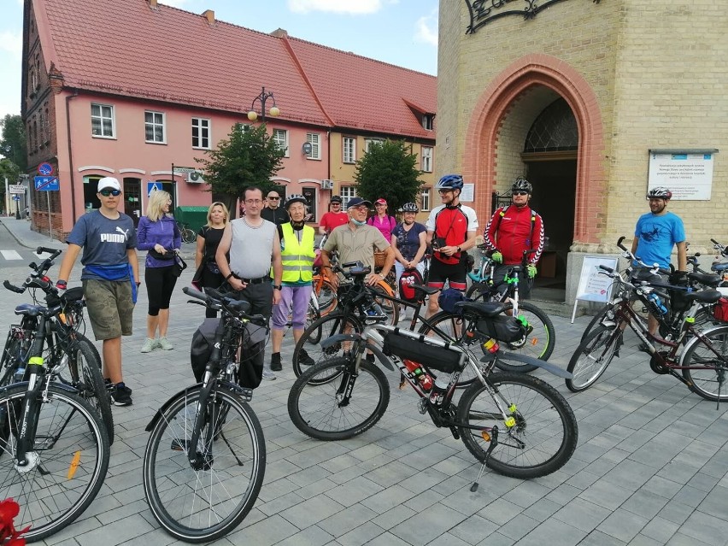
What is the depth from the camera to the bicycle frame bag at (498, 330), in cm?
398.2
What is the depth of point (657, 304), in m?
5.797
